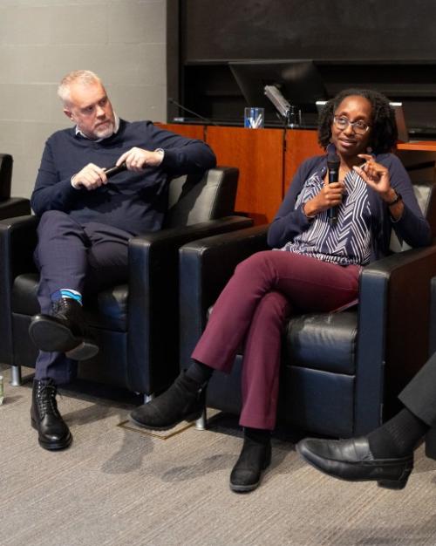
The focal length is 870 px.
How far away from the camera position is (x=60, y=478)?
257cm

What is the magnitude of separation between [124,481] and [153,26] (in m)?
3.60

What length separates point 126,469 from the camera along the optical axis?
2631 mm

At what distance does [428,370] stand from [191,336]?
929 millimetres

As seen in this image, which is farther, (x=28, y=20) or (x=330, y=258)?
(x=28, y=20)

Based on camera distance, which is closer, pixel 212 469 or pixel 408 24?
pixel 212 469

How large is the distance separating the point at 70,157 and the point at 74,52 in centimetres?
254

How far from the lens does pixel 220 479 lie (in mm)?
2570

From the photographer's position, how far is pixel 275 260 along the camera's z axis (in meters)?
2.69

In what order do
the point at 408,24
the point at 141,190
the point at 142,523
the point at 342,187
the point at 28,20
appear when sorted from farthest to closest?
the point at 28,20, the point at 408,24, the point at 141,190, the point at 342,187, the point at 142,523

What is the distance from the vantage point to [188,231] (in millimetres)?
3107

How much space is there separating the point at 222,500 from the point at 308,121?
3.30 meters

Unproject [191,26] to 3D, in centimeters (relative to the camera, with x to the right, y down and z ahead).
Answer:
(-17, -158, 561)

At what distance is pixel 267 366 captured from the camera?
2.58m

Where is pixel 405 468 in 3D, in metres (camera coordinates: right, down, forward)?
(0.48, 0.50, 2.23)

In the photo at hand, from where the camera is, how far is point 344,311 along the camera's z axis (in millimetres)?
2748

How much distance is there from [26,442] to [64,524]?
59cm

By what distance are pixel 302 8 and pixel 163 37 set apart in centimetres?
88

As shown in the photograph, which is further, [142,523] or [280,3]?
[280,3]

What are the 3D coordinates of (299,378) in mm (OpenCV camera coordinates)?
(251, 326, 2693)

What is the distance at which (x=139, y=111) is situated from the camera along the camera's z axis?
555 centimetres

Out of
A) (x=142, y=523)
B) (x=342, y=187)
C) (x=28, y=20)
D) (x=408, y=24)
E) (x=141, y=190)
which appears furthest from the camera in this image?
(x=28, y=20)

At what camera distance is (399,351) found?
2660 mm
